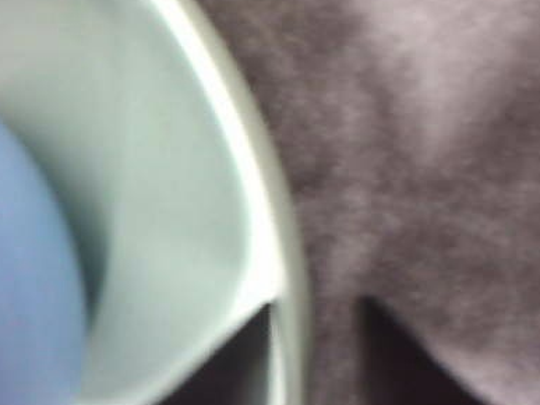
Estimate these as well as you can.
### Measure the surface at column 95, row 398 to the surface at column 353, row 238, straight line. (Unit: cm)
8.7 cm

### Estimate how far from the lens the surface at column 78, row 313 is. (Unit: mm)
142 mm

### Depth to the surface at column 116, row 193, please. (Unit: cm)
14.8 cm

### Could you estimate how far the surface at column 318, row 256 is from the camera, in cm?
12.9 cm

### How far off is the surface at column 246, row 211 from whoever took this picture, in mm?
131 mm

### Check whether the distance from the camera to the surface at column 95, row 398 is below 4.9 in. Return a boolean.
false

